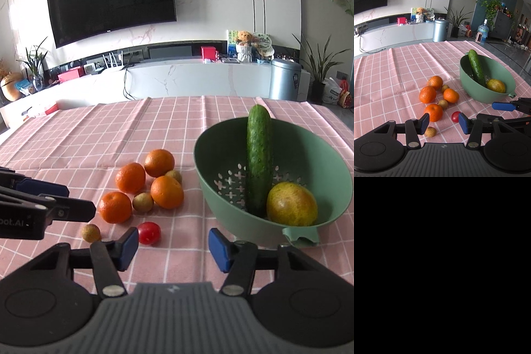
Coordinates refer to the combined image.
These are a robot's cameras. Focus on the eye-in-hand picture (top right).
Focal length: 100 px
[INFO] line length the small brown fruit near column 430, row 131 to the surface at column 529, row 66: 2.947 meters.
[INFO] camera-to-surface at column 483, row 33 distance: 2.047 meters.
[INFO] the small brown fruit near column 430, row 131 depth: 0.195 meters.
[INFO] real distance the surface at column 506, row 110 to the surface at column 418, row 126: 0.183 meters.
